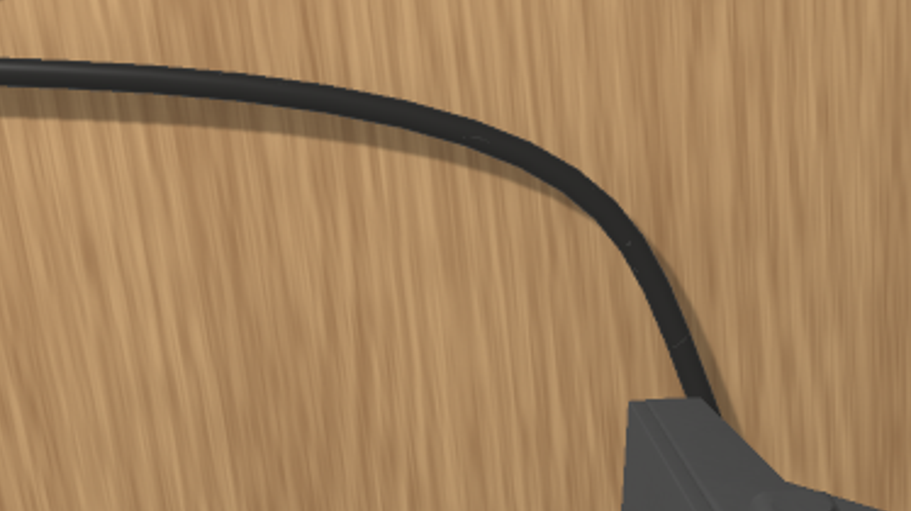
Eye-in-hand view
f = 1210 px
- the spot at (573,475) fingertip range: 13.9 cm
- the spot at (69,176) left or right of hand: left
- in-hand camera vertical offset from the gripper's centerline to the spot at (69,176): 0.9 cm up
